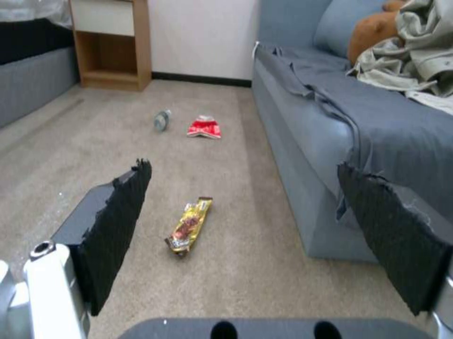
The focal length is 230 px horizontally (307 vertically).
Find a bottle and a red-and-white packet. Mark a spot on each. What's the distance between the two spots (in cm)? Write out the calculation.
Bottle: at (163, 118), depth ≈ 115.7 cm
Red-and-white packet: at (205, 126), depth ≈ 118.4 cm
Offset across the image ≈ 21.3 cm
Depth offset = 118.4 - 115.7 = 2.7 cm
Distance = √(offset across the image² + depth offset²) = √(21.3² + 2.7²) = 21.5 cm
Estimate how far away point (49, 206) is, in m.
0.705
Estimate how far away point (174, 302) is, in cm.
52.4
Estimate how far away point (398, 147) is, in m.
0.465
